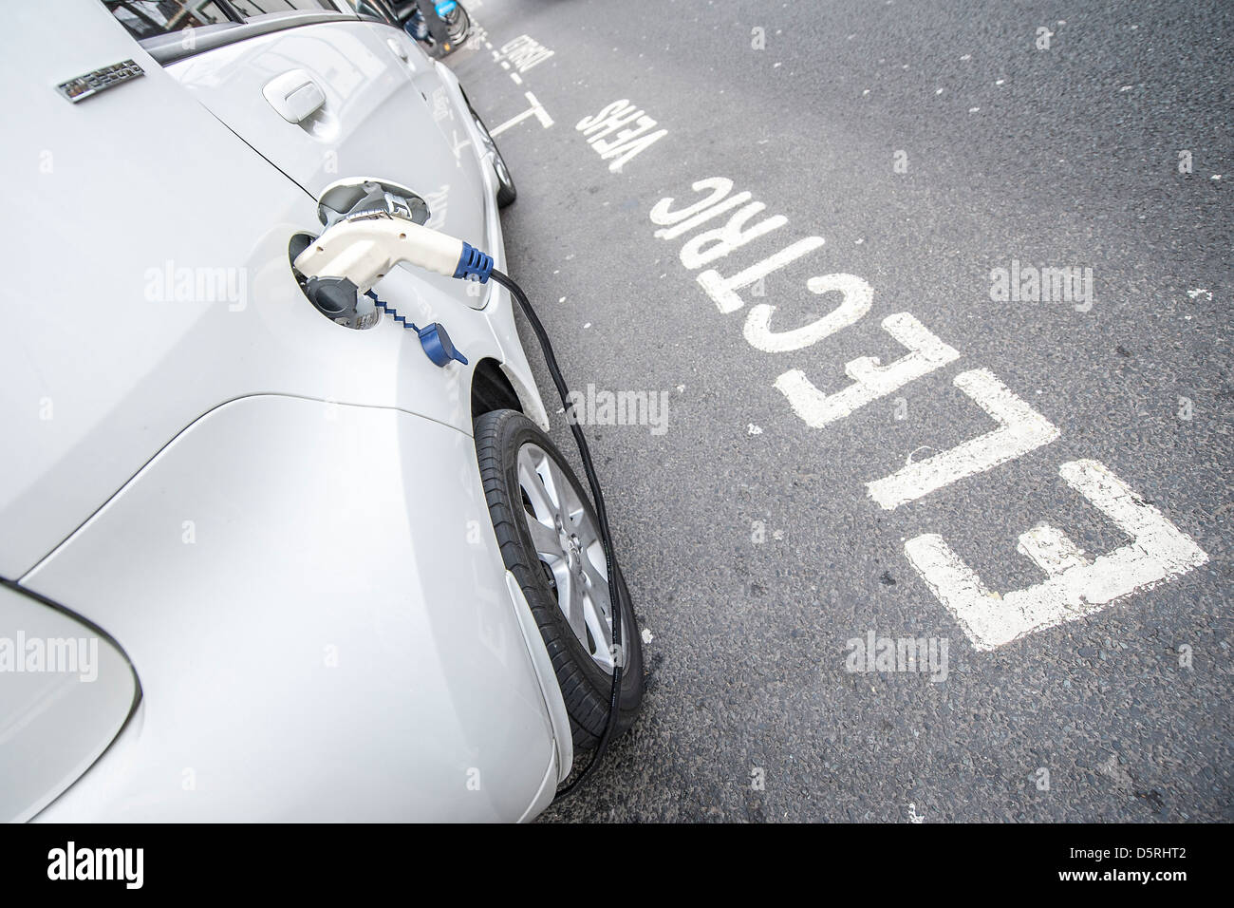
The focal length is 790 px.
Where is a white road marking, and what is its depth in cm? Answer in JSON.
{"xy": [1060, 566], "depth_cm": 134.1}
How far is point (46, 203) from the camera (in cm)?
88.9
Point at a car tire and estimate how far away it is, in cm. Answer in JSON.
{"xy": [562, 571], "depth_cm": 130.0}
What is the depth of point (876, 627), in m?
1.366
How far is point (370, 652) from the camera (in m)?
0.926
